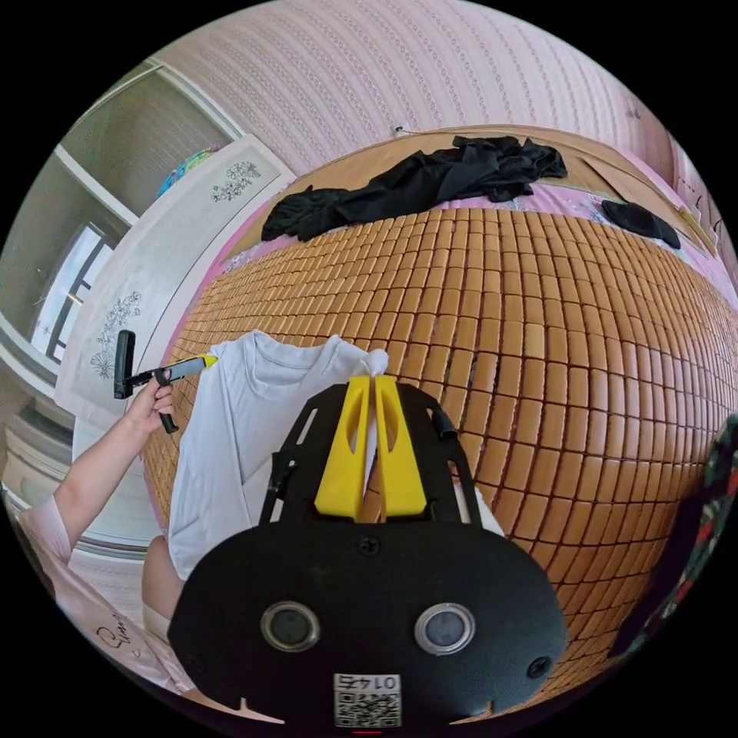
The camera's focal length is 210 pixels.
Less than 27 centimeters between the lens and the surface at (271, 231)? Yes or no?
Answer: no
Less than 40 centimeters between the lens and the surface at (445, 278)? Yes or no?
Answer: yes
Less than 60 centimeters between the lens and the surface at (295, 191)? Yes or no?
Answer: no
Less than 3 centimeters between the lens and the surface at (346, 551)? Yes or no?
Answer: no
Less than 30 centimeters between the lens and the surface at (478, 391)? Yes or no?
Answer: yes
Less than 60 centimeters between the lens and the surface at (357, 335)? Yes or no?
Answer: yes
